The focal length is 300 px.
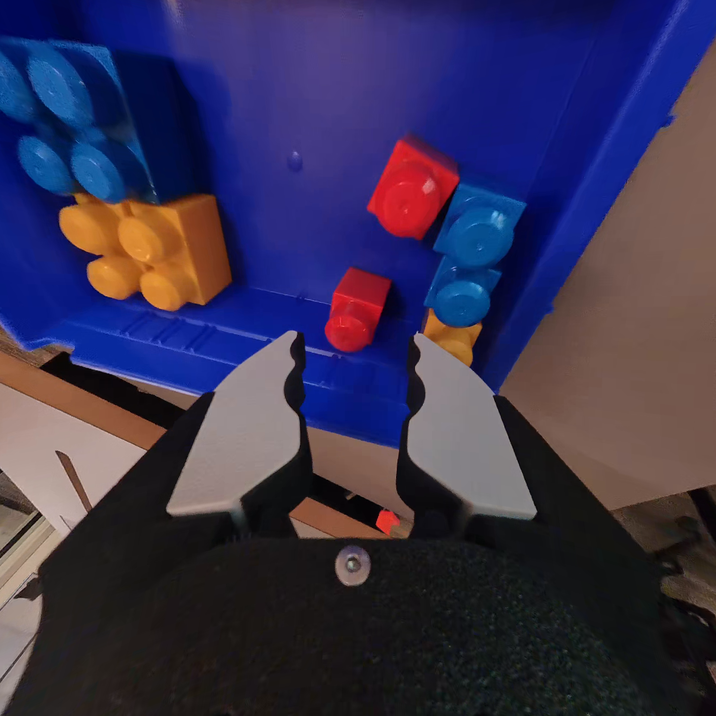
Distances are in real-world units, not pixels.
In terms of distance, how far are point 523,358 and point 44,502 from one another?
1044 mm

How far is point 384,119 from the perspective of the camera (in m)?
0.15

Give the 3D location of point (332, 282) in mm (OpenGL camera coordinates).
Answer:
(-19, 55, -221)

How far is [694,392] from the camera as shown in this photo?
21.0 cm

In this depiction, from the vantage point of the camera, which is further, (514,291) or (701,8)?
(514,291)

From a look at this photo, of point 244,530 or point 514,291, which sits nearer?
point 244,530

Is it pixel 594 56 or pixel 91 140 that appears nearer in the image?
pixel 594 56

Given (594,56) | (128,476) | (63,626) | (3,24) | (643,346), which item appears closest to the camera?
(63,626)

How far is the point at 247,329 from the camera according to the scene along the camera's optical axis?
0.21 m

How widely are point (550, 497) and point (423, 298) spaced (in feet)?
0.54

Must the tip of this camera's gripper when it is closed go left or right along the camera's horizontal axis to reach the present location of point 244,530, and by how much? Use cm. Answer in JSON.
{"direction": "left", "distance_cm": 2.3}

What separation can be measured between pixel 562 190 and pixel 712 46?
73 mm

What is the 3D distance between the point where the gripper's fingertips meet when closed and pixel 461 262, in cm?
5.9

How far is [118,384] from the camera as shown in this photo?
419mm

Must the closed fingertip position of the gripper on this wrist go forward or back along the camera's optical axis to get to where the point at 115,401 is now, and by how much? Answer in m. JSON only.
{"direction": "forward", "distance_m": 0.259}

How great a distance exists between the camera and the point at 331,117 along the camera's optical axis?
0.519ft

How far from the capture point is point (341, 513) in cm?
41.2

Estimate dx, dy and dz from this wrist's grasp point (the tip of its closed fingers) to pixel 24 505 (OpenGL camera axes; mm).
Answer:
(-4641, -2064, -4042)

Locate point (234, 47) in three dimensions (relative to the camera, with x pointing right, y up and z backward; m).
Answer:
(-0.061, 0.155, -0.149)

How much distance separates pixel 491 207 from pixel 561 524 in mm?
114

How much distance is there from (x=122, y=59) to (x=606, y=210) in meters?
0.22

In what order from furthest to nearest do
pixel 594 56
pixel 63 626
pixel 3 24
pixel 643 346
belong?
pixel 643 346
pixel 3 24
pixel 594 56
pixel 63 626

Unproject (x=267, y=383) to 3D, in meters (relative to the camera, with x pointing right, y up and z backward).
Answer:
(-0.029, -0.008, -0.095)

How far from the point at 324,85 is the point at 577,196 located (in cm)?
13.1

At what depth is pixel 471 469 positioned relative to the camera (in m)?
0.07

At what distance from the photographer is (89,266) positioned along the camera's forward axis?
0.19m

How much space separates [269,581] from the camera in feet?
0.15
